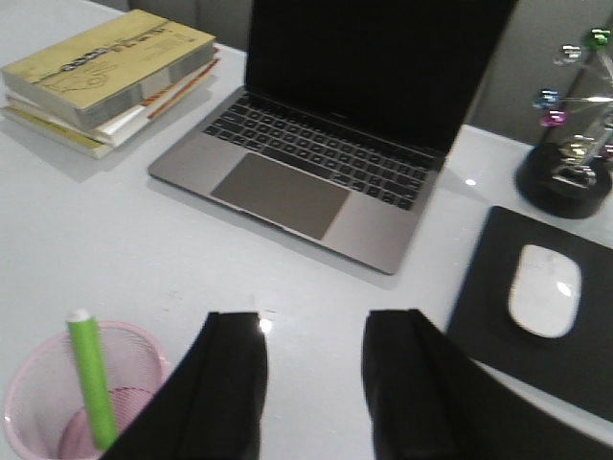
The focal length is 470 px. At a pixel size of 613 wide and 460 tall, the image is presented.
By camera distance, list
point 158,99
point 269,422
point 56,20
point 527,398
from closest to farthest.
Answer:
1. point 269,422
2. point 527,398
3. point 158,99
4. point 56,20

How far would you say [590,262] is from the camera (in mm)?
507

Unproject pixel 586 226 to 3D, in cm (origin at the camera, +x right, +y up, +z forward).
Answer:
(32.7, -0.9, 54.9)

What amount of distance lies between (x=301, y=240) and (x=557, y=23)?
0.511 m

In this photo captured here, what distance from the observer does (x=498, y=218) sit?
1.772 ft

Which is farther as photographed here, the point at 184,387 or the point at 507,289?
the point at 507,289

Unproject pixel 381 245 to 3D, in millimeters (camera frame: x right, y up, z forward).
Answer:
(81, -28, 488)

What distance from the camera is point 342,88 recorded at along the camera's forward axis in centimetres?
60.4

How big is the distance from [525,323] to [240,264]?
270 millimetres

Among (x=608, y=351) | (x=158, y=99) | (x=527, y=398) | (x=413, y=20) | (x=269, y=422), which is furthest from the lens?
(x=158, y=99)

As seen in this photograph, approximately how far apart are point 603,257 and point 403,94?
28.6cm

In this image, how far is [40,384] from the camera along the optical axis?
0.313 m

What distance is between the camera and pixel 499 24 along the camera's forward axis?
49.5 cm

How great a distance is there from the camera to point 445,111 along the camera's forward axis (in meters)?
0.566

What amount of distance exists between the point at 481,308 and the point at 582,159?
0.227m

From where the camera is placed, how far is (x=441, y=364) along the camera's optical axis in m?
0.085

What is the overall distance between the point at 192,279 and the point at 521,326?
0.313m

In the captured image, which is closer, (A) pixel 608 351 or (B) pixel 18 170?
(A) pixel 608 351

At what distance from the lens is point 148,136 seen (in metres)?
0.585

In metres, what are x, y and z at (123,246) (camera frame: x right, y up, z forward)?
(-0.179, -0.028, 0.469)

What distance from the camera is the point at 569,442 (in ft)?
0.217

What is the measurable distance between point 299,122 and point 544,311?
14.08 inches
